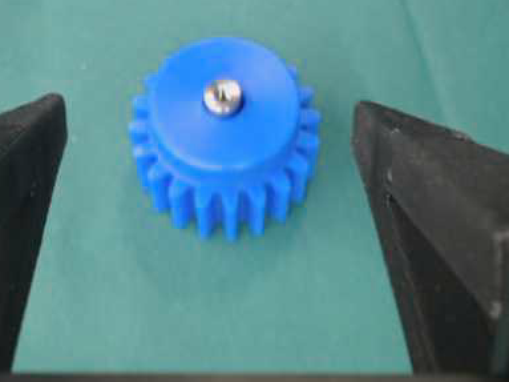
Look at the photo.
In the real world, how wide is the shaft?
1.3 cm
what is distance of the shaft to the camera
27.8 cm
